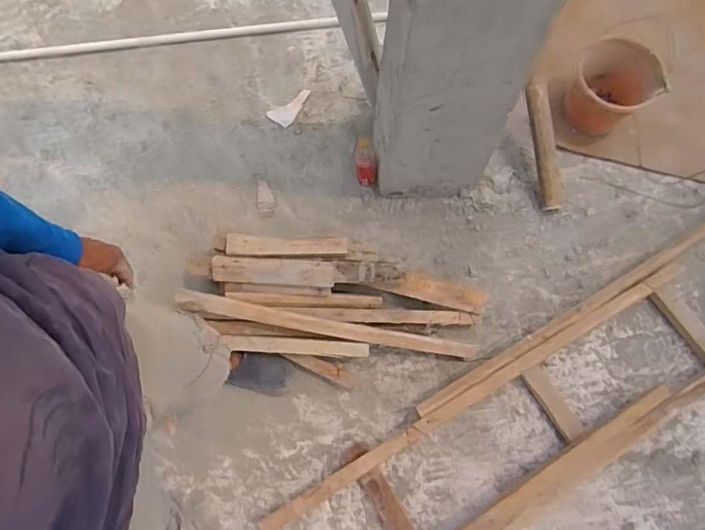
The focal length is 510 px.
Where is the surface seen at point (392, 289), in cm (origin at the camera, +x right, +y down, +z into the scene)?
(10.5, 6.3, 132.2)

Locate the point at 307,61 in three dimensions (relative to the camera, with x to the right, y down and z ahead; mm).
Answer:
(-153, -693, 1726)

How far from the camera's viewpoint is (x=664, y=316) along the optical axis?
1459 millimetres

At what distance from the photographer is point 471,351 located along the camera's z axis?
1311mm

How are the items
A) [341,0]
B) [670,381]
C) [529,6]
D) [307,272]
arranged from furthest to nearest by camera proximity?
[670,381]
[307,272]
[341,0]
[529,6]

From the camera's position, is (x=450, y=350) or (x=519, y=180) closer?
(x=450, y=350)

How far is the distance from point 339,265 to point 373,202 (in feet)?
1.081

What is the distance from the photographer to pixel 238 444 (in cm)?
127.3

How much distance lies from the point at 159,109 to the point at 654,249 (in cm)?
160.6

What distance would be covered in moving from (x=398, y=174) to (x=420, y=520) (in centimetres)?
88.8

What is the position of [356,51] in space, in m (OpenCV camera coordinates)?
(0.011, -0.534, 1.268)

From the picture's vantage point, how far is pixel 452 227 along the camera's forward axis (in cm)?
151.7

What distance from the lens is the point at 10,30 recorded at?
170.4cm

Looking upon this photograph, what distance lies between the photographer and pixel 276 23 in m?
1.764

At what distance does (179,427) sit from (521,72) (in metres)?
1.155

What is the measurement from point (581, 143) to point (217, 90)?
120.2 cm

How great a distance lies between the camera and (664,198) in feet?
5.195

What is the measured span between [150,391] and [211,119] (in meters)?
1.234

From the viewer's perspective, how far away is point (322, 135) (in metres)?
1.646

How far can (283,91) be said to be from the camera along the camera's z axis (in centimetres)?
170.6

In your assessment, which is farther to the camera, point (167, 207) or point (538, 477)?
point (167, 207)

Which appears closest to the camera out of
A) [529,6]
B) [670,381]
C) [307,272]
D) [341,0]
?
[529,6]

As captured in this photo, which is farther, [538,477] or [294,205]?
[294,205]
